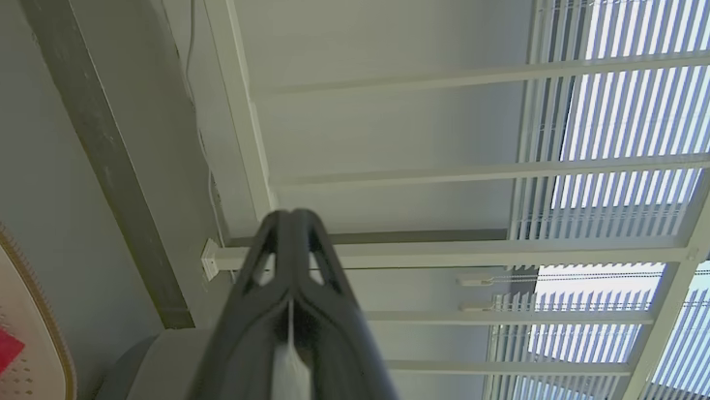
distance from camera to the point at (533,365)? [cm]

119.3 cm

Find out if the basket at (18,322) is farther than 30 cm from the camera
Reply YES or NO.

YES

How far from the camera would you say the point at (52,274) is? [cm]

59.5 cm

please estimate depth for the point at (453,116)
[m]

0.947 m

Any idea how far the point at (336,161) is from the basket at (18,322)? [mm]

681 mm

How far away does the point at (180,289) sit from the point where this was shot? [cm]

86.5 cm

